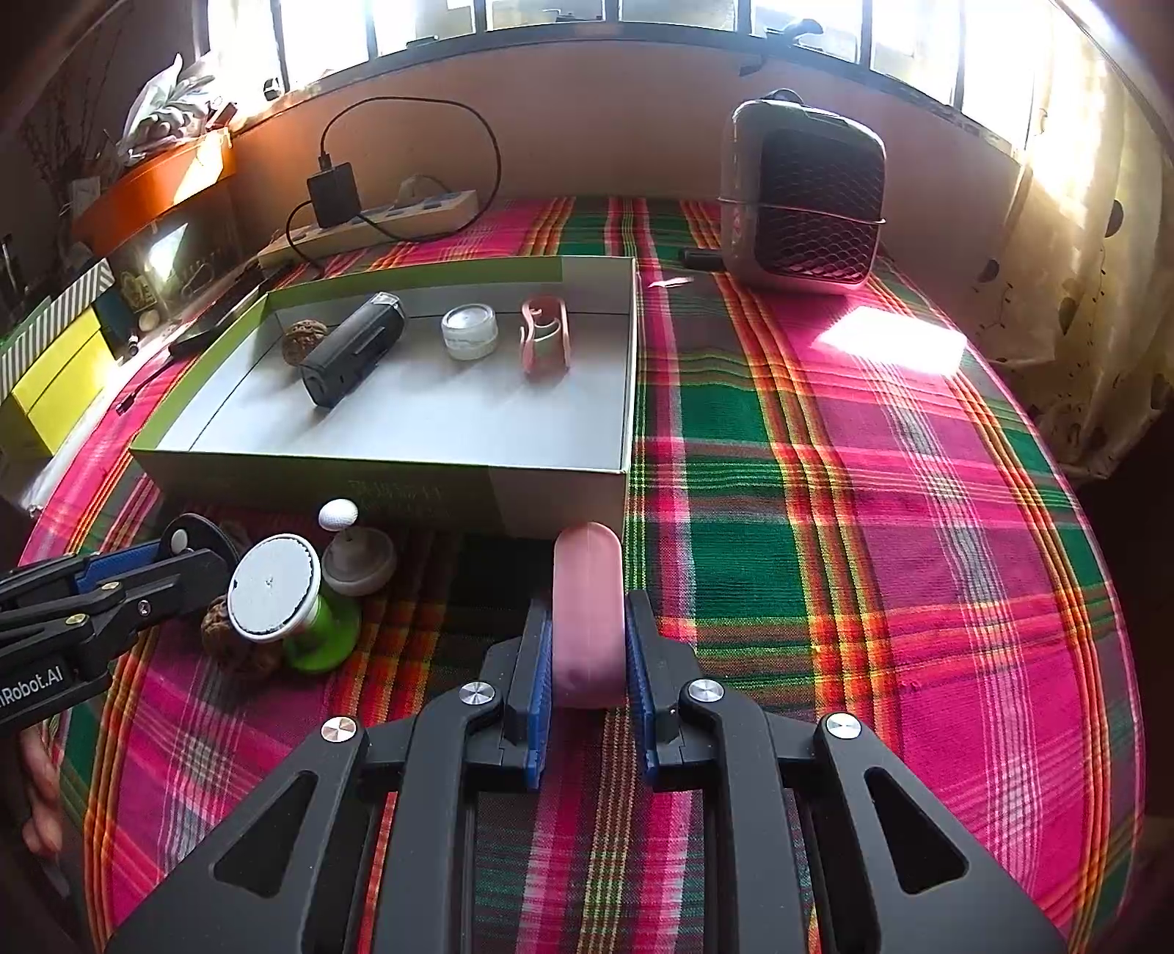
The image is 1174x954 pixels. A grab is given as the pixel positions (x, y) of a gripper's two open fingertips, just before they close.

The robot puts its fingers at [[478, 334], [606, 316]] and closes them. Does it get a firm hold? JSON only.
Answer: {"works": false, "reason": "blocked"}

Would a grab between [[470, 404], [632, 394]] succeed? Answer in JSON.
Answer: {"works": false, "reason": "misses"}

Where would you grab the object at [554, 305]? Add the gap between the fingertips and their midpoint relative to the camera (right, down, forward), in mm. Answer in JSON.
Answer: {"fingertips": [[500, 360], [591, 347]], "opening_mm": 43, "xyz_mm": [-17, -66, 205]}

